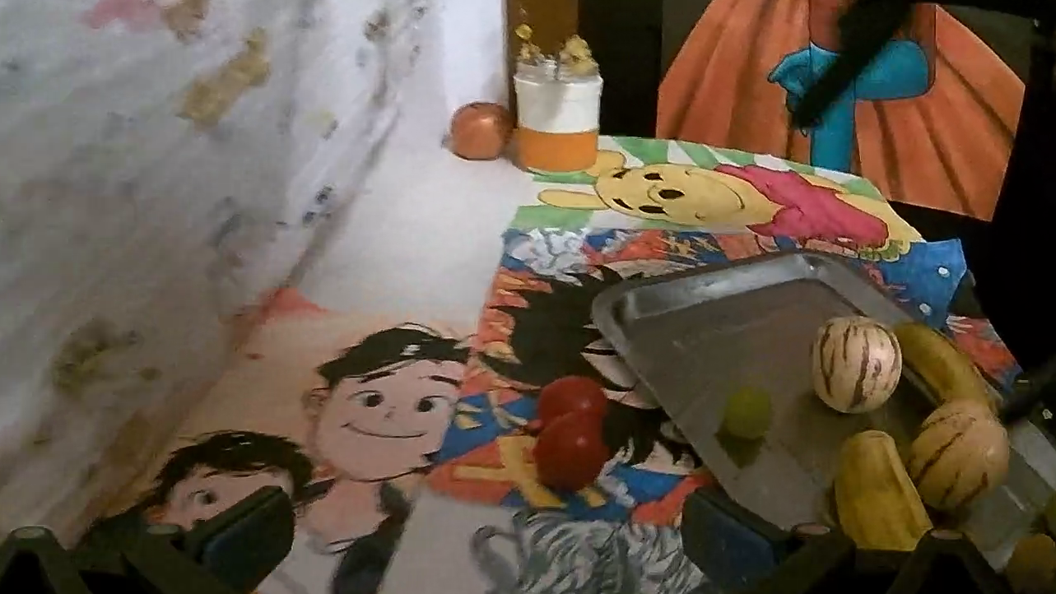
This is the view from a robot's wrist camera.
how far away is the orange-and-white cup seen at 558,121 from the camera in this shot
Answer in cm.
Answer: 54.1 cm
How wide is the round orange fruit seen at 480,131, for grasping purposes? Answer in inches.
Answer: 2.5 in
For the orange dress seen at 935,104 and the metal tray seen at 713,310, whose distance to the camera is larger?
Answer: The orange dress
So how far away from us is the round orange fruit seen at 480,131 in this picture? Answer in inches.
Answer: 23.3 in
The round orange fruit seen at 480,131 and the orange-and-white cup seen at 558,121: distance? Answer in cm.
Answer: 8.9 cm
